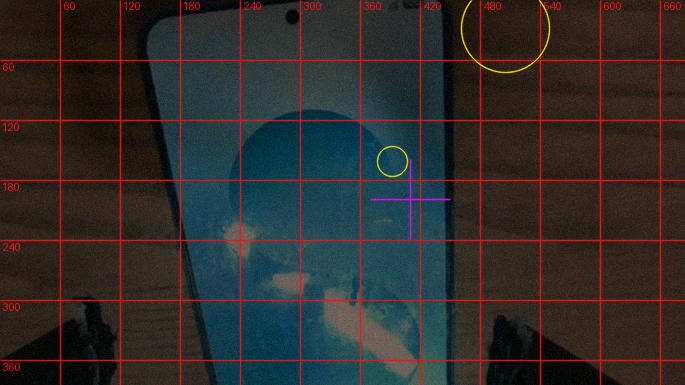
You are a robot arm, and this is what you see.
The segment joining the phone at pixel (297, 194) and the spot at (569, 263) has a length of 3.5 in.
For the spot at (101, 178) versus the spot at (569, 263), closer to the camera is the spot at (101, 178).
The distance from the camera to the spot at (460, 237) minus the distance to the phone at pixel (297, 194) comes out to 0.8 in.
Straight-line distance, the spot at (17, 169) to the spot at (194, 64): 2.4 in.
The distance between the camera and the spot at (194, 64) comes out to 4.4 in.
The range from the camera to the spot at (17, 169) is 4.9 in.
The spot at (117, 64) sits 4.6 in from the camera.
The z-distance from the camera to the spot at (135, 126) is 4.9 in.
